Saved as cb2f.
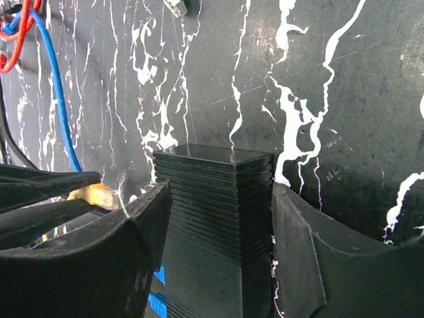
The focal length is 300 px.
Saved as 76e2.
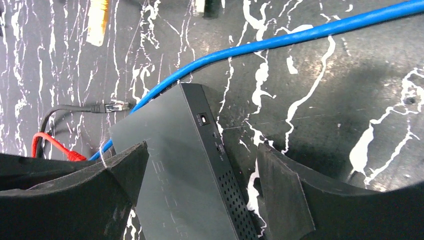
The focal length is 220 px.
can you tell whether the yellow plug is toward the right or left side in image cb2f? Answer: Left.
